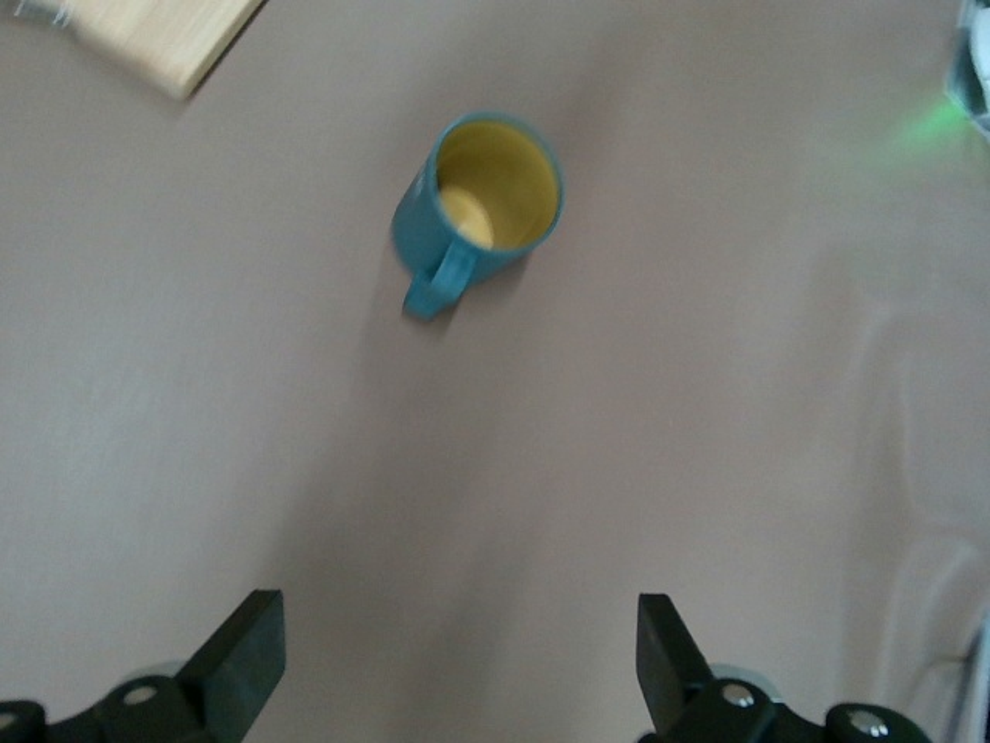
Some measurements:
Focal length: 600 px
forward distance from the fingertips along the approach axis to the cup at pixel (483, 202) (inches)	10
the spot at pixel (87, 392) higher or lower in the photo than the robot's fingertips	higher
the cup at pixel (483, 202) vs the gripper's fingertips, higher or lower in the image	higher
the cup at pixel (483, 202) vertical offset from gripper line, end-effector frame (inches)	up 6
